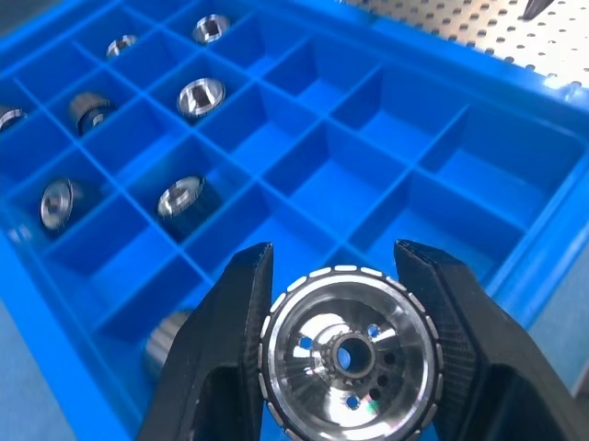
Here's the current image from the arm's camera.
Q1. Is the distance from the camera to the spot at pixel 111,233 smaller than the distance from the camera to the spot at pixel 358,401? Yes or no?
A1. No.

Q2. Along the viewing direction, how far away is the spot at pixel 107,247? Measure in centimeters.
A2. 20.7 centimeters.

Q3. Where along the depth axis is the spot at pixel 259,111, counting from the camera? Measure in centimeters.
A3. 23.6 centimeters.

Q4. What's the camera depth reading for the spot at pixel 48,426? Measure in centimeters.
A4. 17.5 centimeters.

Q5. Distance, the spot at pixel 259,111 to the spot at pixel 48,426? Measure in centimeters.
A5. 20.9 centimeters.

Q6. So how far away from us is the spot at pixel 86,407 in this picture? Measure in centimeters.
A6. 12.1 centimeters.

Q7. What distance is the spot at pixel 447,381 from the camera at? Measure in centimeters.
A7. 6.9 centimeters.

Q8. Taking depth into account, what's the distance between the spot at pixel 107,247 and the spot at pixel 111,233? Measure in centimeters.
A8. 0.9 centimeters.

